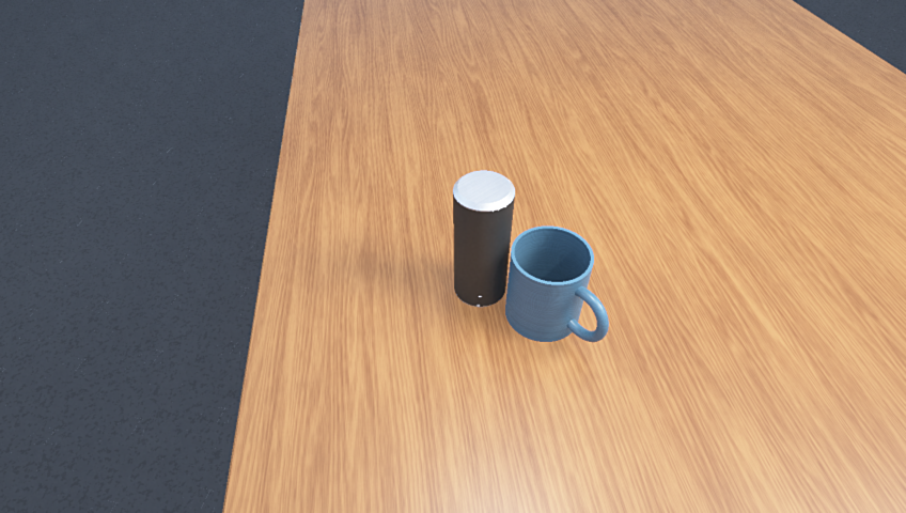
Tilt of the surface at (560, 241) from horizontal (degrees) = 90
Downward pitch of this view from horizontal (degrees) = 46
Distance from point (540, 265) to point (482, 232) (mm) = 100
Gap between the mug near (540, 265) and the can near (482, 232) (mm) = 4
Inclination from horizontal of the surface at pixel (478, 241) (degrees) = 90
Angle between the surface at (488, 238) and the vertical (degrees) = 0
